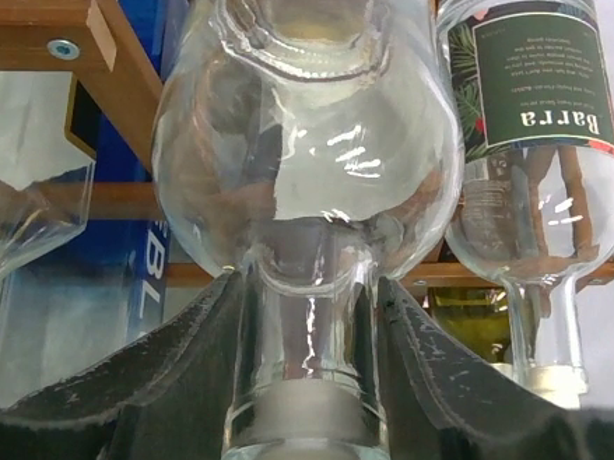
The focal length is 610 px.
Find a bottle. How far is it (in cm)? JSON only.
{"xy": [305, 160], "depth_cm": 14.2}
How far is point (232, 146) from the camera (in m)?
0.146
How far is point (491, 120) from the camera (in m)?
0.285
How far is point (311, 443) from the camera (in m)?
0.112
